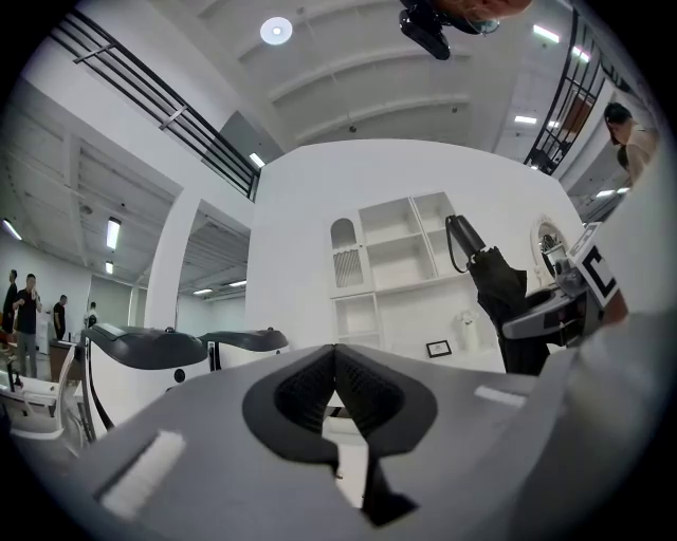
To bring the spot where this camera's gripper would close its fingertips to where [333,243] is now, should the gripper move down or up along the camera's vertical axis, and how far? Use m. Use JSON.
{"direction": "up", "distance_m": 0.235}

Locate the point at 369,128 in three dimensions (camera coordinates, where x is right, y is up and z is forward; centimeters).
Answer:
(96.4, 395.0, 360.0)

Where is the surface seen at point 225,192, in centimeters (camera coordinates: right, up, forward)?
(-135.7, 93.4, 164.2)

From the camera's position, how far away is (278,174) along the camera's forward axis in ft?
7.25

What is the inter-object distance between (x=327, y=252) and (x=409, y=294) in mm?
694

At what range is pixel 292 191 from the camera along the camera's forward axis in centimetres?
191.9

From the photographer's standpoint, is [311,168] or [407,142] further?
[311,168]

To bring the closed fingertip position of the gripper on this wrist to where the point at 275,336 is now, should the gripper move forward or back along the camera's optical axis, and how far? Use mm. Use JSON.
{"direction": "forward", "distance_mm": 901}

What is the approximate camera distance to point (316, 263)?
1.45m

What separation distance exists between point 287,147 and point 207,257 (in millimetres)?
3463

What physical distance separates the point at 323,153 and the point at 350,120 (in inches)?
130.98

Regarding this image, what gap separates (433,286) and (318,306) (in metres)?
0.92

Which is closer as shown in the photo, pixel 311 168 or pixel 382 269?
pixel 382 269

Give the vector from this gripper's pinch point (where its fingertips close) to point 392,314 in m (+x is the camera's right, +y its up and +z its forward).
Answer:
(0.420, -0.294, 1.016)

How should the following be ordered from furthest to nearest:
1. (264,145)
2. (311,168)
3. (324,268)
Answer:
(264,145) > (311,168) > (324,268)

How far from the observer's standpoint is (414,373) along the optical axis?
0.215 ft

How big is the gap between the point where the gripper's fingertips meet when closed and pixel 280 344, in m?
1.11

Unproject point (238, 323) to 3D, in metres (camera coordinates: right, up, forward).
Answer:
(-3.046, -1.765, 4.420)

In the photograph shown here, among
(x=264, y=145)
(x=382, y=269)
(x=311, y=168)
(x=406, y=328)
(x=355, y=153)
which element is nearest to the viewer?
(x=406, y=328)

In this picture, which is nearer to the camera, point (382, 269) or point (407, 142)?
point (382, 269)

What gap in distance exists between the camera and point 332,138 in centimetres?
392.3

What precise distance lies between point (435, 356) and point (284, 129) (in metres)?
5.59

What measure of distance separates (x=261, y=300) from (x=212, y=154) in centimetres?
221.5

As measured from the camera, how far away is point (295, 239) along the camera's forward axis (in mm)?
1642

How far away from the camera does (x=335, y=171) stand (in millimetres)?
1747

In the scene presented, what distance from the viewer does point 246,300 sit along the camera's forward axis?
1.68 metres

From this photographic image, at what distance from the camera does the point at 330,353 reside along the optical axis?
0.10 metres
